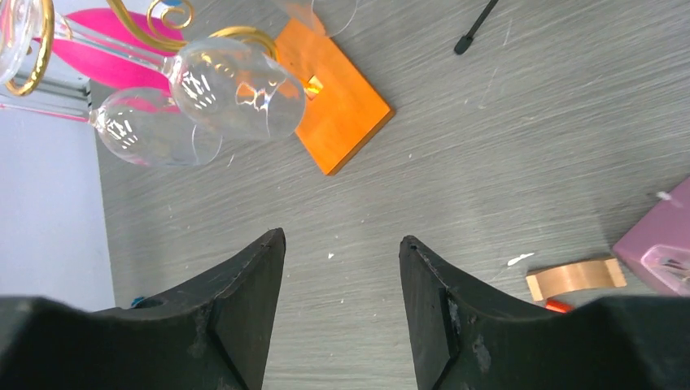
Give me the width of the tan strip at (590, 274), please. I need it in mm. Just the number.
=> 25
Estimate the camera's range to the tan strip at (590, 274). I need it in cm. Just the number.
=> 32.0
